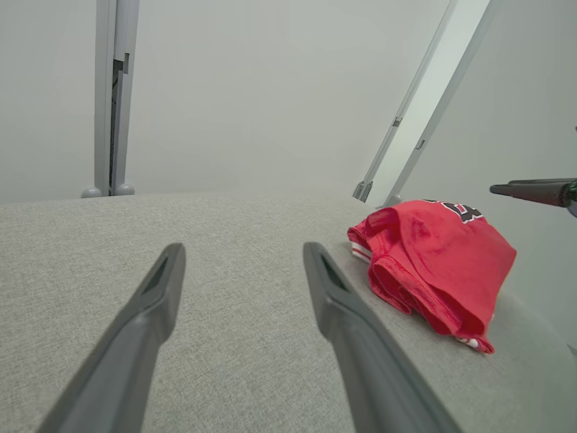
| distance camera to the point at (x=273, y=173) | 88.8 centimetres |
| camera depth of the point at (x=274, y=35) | 65.1 centimetres |
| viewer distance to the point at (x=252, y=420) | 17.0 centimetres |
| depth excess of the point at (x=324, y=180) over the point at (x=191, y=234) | 74.9 centimetres |
